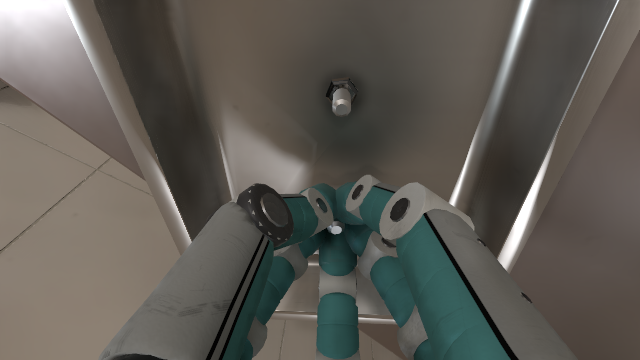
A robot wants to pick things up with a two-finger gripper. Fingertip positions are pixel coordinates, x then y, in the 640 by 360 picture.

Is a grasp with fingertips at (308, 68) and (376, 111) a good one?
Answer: Yes

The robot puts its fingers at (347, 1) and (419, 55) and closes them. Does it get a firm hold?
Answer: No

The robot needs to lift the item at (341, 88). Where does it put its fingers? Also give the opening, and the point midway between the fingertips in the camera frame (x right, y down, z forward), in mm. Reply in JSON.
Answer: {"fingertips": [[303, 91], [380, 89]], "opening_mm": 35, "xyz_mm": [10, -41, 138]}

